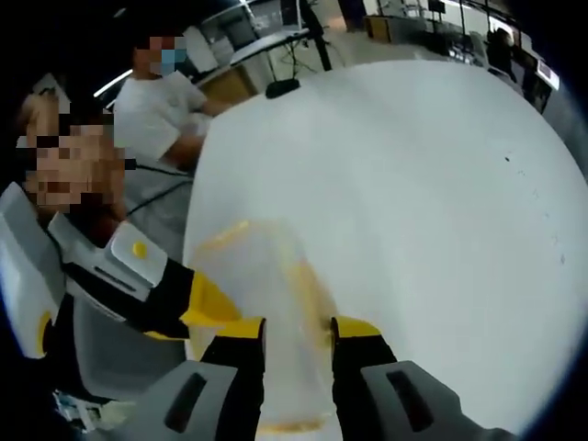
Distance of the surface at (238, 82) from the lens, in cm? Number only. 138.9
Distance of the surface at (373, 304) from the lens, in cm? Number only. 17.3
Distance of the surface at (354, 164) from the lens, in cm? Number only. 25.6
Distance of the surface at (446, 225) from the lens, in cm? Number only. 17.8
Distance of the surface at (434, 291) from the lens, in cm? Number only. 15.5
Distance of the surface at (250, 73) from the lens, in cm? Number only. 140.8
